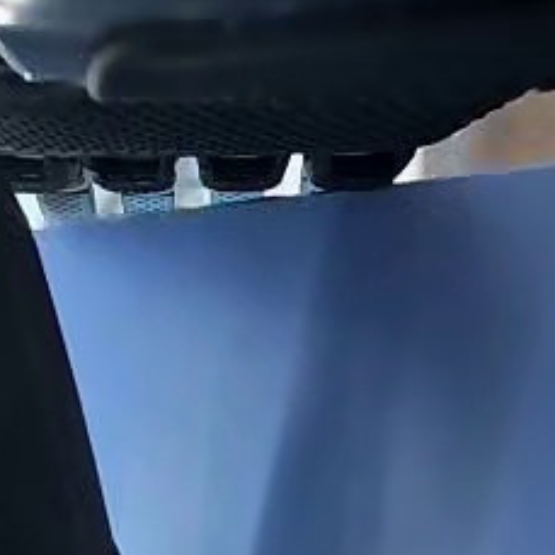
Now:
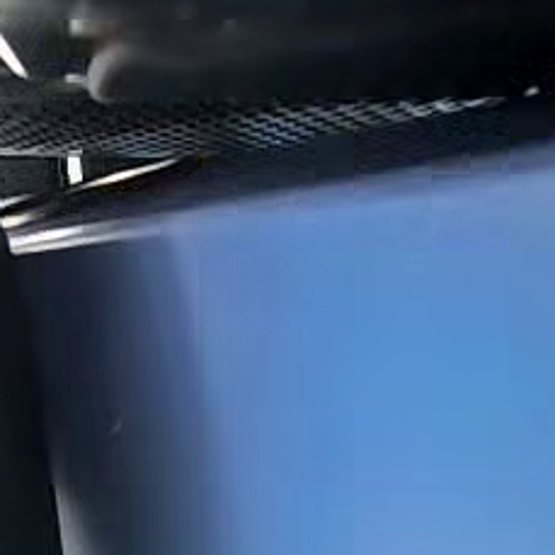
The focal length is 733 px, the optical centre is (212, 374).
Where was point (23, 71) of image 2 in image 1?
on the gripper
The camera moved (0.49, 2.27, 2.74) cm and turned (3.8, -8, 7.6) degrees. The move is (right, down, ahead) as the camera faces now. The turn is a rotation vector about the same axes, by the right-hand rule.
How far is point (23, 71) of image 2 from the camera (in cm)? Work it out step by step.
Same point in image 1: it moves with the camera, so can't triangulate
Estimated depth ≈ 7.8 cm
